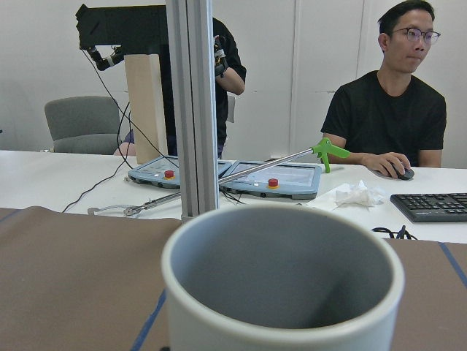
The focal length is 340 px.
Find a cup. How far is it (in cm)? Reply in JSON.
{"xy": [261, 277], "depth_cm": 16.0}
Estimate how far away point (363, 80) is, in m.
1.411
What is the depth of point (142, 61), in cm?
115.7
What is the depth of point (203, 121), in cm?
52.8
